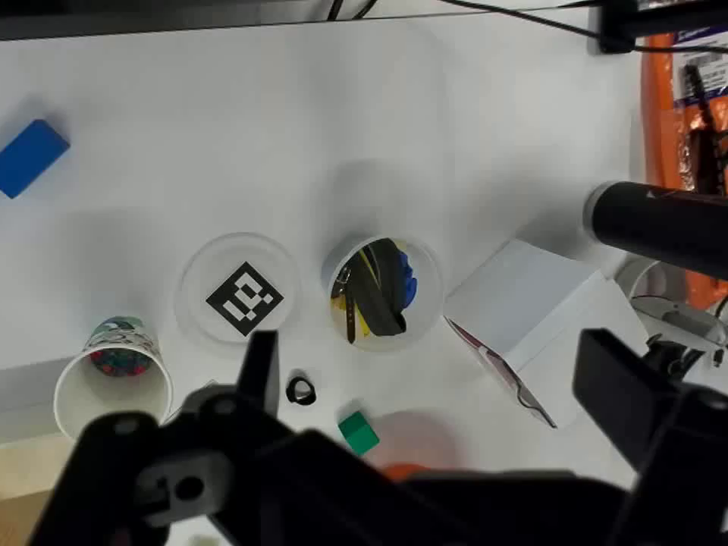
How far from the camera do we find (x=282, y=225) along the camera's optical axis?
0.53 m

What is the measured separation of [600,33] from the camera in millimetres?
578

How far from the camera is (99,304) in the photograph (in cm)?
49.4

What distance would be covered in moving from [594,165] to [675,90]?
112 mm

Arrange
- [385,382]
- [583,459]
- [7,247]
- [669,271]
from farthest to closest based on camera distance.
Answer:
[583,459] > [669,271] > [385,382] > [7,247]

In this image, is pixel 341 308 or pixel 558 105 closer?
pixel 341 308

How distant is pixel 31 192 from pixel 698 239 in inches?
22.56

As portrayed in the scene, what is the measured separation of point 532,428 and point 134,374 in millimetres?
479

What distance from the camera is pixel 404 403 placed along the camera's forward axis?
63.5 centimetres

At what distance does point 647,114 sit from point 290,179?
397 mm

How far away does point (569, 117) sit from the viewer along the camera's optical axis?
595 mm

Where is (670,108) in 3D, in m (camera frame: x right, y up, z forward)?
(0.326, 0.175, 0.620)

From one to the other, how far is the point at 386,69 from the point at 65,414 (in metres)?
0.40

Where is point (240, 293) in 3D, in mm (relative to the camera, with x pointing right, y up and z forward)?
(-121, -20, 533)

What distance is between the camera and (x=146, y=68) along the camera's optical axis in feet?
1.49

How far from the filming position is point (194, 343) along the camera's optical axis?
53.3cm

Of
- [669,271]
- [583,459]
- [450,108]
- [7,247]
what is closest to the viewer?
[7,247]

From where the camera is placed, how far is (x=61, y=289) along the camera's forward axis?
18.88 inches

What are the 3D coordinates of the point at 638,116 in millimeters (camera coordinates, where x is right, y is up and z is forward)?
(293, 168, 621)

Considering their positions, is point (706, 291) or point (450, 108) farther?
point (706, 291)

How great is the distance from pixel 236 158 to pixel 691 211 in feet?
1.35

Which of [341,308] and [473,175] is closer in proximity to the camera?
[341,308]

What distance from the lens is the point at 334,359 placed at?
1.933 feet
